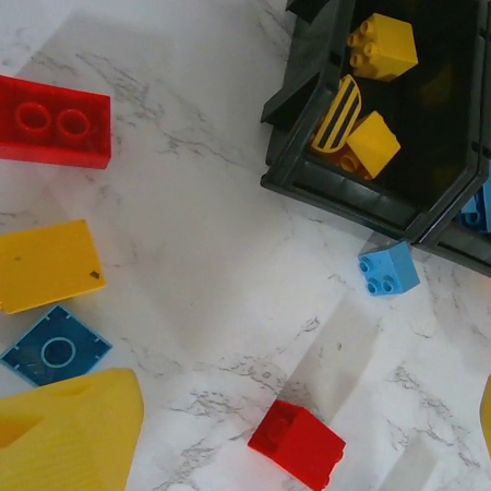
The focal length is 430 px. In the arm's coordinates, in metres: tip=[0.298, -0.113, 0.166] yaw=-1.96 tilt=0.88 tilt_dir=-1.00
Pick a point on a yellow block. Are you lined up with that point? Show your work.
Yellow block: at (38, 265)
Spot straight below the gripper: (142, 357)
Error right in the image ≈ -0.052 m
Error up in the image ≈ 0.039 m
Image right, in the arm's axes = (cos(yaw), sin(yaw)) = (cos(-1.96), sin(-1.96)) = (-0.379, -0.925)
Image up, in the arm's axes = (-sin(yaw), cos(yaw)) = (0.925, -0.379)
Move = error right × image right + error up × image up = -0.052 × (-0.379, -0.925) + 0.039 × (0.925, -0.379) = (0.056, 0.033) m
Target = tip + move = (0.298, -0.113) + (0.056, 0.033) = (0.354, -0.080) m
Distance to move = √(0.056² + 0.033²) = 0.065 m
Lined up (within 0.02 m)? 0.065 ≥ 0.02, so no
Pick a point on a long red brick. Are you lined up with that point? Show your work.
Long red brick: at (50, 120)
Spot straight below the gripper: (142, 357)
Error right in the image ≈ -0.054 m
Error up in the image ≈ 0.108 m
Image right, in the arm's axes = (cos(yaw), sin(yaw)) = (cos(-1.96), sin(-1.96)) = (-0.379, -0.925)
Image up, in the arm's axes = (-sin(yaw), cos(yaw)) = (0.925, -0.379)
Move = error right × image right + error up × image up = -0.054 × (-0.379, -0.925) + 0.108 × (0.925, -0.379) = (0.120, 0.009) m
Target = tip + move = (0.298, -0.113) + (0.120, 0.009) = (0.418, -0.104) m
Distance to move = √(0.120² + 0.009²) = 0.120 m
Lined up (within 0.02 m)? 0.120 ≥ 0.02, so no
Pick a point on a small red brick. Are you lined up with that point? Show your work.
Small red brick: at (296, 445)
Spot straight below the gripper: (142, 357)
Error right in the image ≈ 0.076 m
Error up in the image ≈ -0.047 m
Image right, in the arm's axes = (cos(yaw), sin(yaw)) = (cos(-1.96), sin(-1.96)) = (-0.379, -0.925)
Image up, in the arm's axes = (-sin(yaw), cos(yaw)) = (0.925, -0.379)
Move = error right × image right + error up × image up = 0.076 × (-0.379, -0.925) + (-0.047) × (0.925, -0.379) = (-0.072, -0.052) m
Target = tip + move = (0.298, -0.113) + (-0.072, -0.052) = (0.226, -0.165) m
Distance to move = √((-0.072)² + (-0.052)²) = 0.089 m
Lined up (within 0.02 m)? 0.089 ≥ 0.02, so no
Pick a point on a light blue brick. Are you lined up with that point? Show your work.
Light blue brick: at (388, 268)
Spot straight below the gripper: (142, 357)
Error right in the image ≈ 0.149 m
Error up in the image ≈ 0.057 m
Image right, in the arm's axes = (cos(yaw), sin(yaw)) = (cos(-1.96), sin(-1.96)) = (-0.379, -0.925)
Image up, in the arm's axes = (-sin(yaw), cos(yaw)) = (0.925, -0.379)
Move = error right × image right + error up × image up = 0.149 × (-0.379, -0.925) + 0.057 × (0.925, -0.379) = (-0.004, -0.159) m
Target = tip + move = (0.298, -0.113) + (-0.004, -0.159) = (0.294, -0.272) m
Distance to move = √((-0.004)² + (-0.159)²) = 0.159 m
Lined up (within 0.02 m)? 0.159 ≥ 0.02, so no
